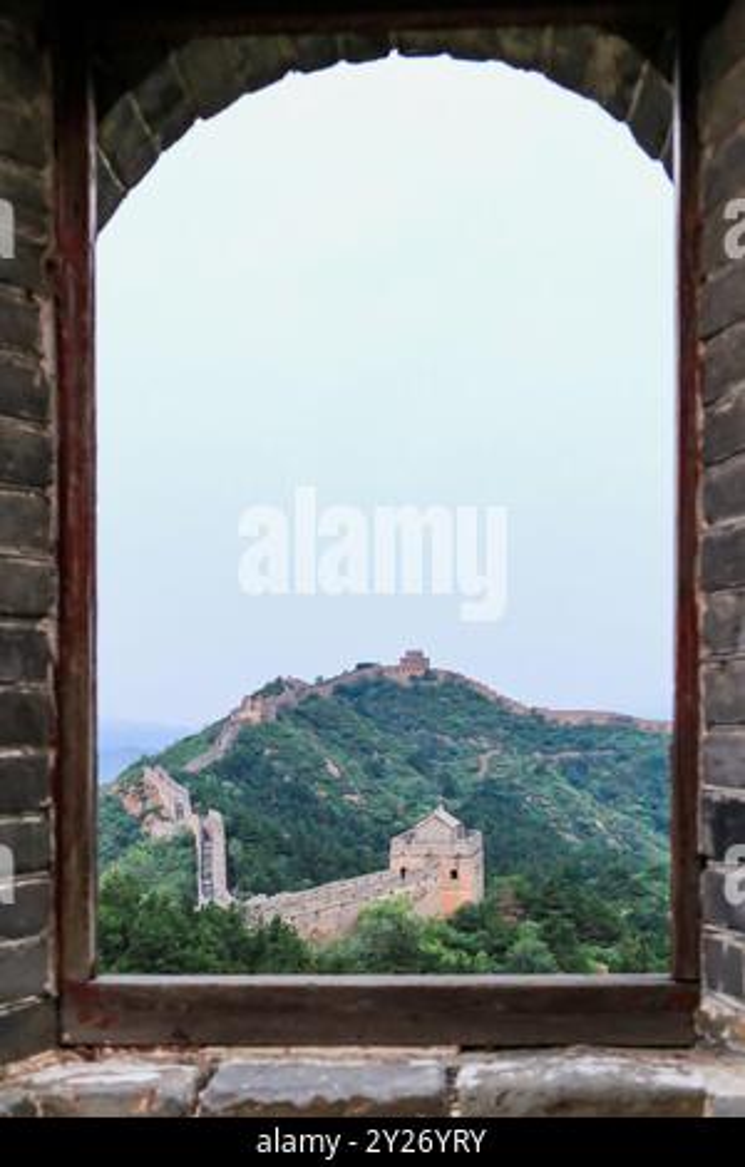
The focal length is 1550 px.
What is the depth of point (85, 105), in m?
2.562
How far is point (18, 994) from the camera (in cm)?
244.7
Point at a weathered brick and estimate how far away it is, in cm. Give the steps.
Pixel: (324, 1088)
Opposite edges: (204, 1091), (445, 1086)
Size in pixels = √((445 - 204)² + (1091 - 1086)²) = 241 px
Real size ≈ 37.0 cm
Depth = focal length × real size / size in pixels = 1550 × 37.0 / 241 = 238.0 cm
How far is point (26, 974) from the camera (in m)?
2.454
